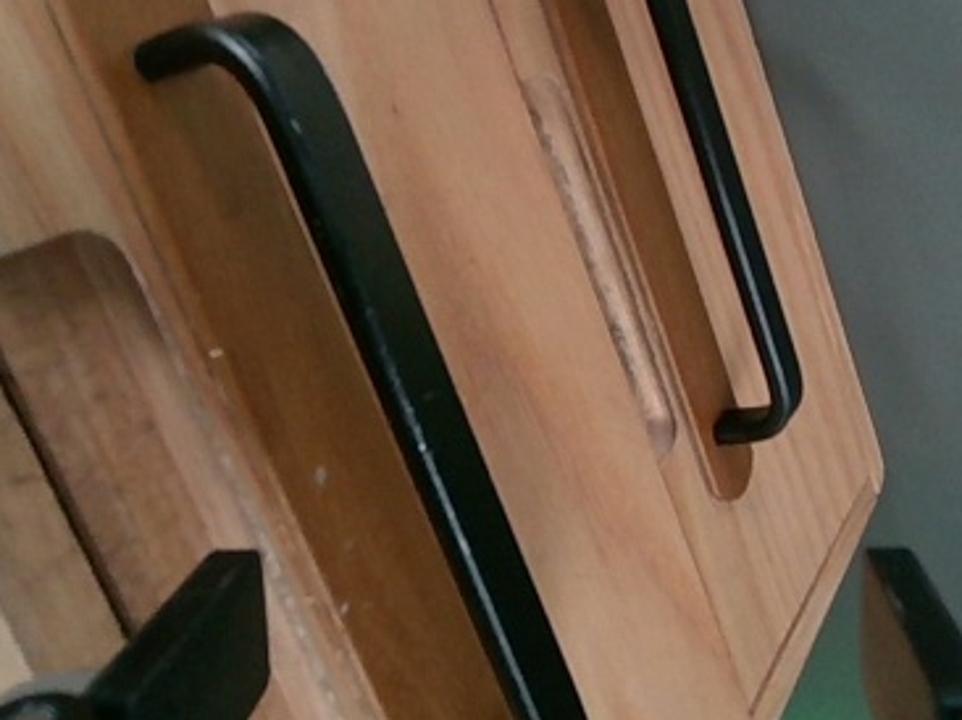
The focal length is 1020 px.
Please say distance from gripper finger tip until the handle at [256, 48]. (Unit: inches)

The distance separating the handle at [256, 48] from the fingertips is 3.7 in.

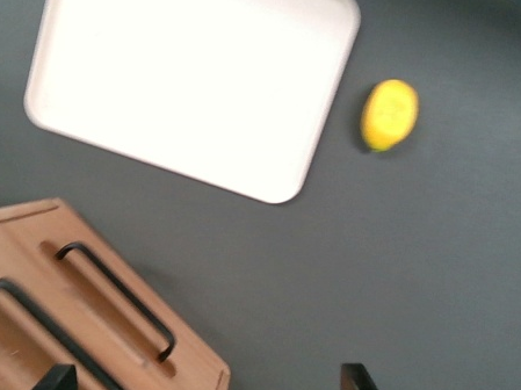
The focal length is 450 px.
Please say distance from gripper finger tip until the handle at [4, 284]. (Unit: inches)

The distance separating the handle at [4, 284] from the fingertips is 9.9 in.

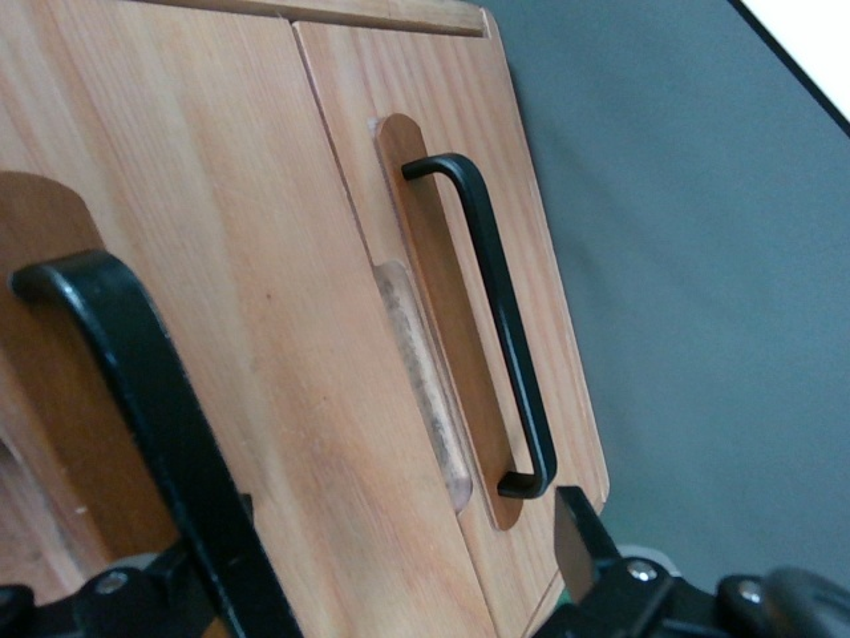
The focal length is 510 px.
Please say distance from gripper finger tip until the handle at [514, 485]. (Unit: inches)

The distance separating the handle at [514, 485] from the fingertips is 4.5 in.

